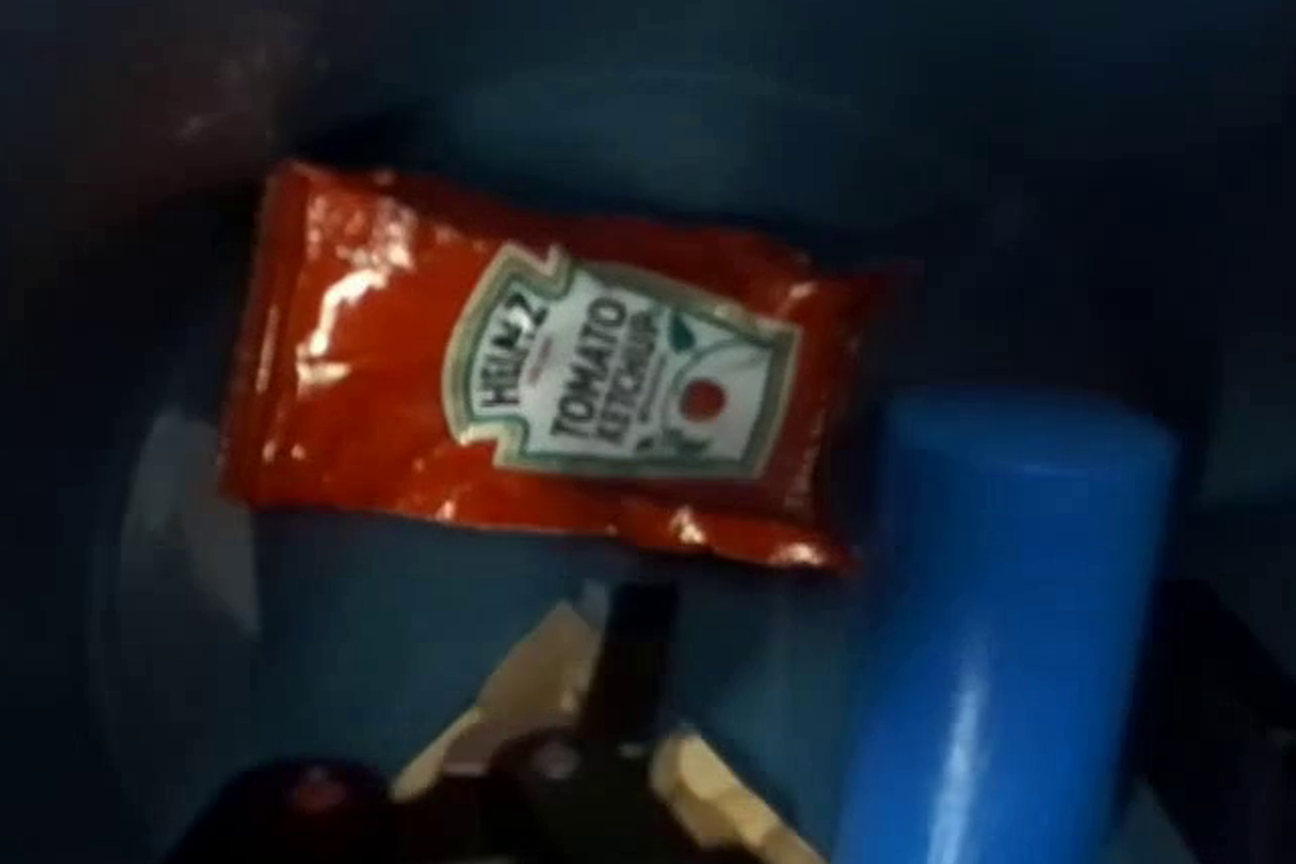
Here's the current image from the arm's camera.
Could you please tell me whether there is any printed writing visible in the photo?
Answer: Yes, there is printed writing visible.
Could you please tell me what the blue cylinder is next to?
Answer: The blue cylinder is next to a red Heinz tomato ketchup packet.
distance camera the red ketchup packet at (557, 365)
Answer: 14.3 cm
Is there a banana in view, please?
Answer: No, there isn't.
